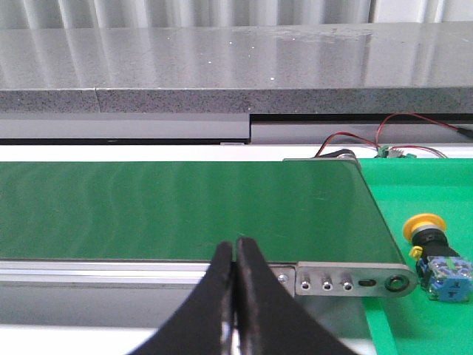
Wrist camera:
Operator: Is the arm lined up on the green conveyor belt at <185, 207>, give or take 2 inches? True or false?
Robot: false
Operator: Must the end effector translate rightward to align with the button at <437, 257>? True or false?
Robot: true
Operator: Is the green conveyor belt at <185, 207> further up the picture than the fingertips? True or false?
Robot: True.
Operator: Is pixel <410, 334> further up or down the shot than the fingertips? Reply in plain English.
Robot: Pixel <410, 334> is further down in the shot.
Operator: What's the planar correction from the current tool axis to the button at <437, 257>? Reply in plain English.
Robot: Shift 6.6 inches right and 4.3 inches down.
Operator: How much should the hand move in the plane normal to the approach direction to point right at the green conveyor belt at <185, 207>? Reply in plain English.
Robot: It's 1.8 inches left and 2.9 inches down.
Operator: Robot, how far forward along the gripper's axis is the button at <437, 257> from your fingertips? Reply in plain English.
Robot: About 6.6 inches.
